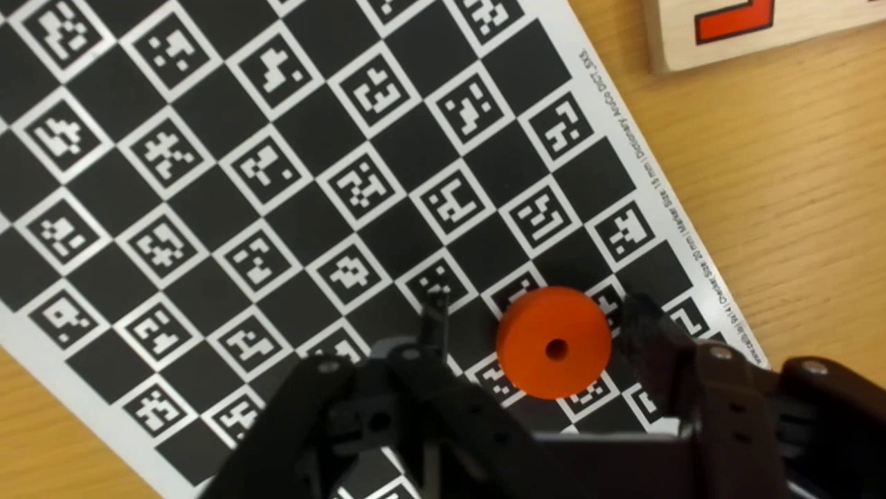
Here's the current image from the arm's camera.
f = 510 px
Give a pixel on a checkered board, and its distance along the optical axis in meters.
(267, 260), 0.157 meters
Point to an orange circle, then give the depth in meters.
(554, 343), 0.165 meters
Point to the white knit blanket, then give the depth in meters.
I can't answer that: there isn't a white knit blanket in the photo.
